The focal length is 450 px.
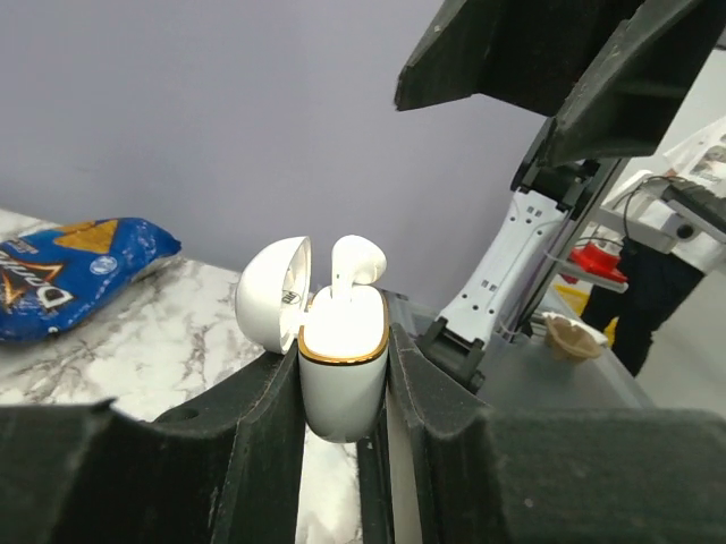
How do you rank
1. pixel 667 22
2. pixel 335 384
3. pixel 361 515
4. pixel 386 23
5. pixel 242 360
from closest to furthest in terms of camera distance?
pixel 335 384 < pixel 667 22 < pixel 361 515 < pixel 242 360 < pixel 386 23

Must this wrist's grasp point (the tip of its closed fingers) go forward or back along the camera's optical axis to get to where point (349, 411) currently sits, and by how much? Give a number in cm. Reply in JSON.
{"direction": "back", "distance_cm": 4.3}

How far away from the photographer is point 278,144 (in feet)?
2.223

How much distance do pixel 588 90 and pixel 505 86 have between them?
82mm

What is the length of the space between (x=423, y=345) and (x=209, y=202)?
432 millimetres

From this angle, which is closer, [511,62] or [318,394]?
[318,394]

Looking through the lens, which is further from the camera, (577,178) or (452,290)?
(452,290)

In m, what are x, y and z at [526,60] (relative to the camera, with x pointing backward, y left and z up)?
(-0.200, -0.073, 0.099)

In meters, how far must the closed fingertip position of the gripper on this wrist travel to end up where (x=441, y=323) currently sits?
0.362

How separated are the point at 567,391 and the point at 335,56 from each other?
0.666 m

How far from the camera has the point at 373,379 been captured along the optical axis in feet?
0.345

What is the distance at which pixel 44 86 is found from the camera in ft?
2.016

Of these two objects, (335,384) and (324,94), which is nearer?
(335,384)

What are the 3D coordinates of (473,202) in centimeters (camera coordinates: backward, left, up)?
(-74.9, -18.1, 12.7)

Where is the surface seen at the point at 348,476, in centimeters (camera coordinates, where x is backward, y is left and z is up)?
(-47.6, 1.9, -21.4)

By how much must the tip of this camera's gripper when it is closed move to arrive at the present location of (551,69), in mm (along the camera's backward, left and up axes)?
(-46, -89, 111)

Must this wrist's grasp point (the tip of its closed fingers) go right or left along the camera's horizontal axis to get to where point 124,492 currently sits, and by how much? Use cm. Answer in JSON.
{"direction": "left", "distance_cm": 1.7}

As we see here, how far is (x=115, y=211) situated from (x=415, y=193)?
48.9cm

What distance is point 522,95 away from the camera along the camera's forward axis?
20.6 centimetres

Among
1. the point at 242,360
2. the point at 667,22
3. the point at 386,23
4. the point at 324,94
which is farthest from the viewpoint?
the point at 324,94

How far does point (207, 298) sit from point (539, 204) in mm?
466

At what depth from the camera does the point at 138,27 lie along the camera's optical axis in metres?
0.586

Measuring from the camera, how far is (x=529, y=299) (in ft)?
2.695

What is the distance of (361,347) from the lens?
10.5cm

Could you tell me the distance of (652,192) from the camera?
59.5cm

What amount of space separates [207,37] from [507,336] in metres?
0.704

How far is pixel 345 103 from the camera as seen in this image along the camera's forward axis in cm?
65.4
